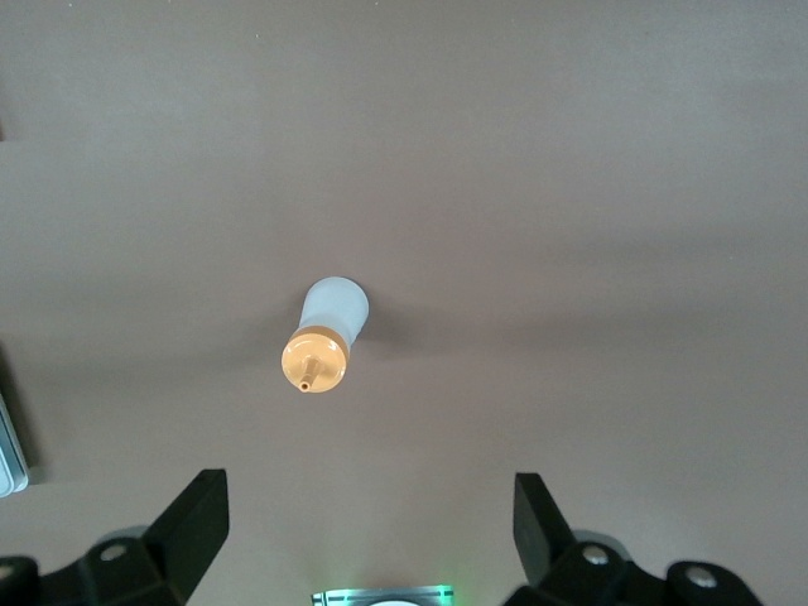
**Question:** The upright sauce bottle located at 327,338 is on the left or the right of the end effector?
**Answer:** Left

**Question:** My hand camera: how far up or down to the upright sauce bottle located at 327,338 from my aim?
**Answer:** 6 mm up

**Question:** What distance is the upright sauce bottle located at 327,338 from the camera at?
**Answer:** Approx. 392 mm

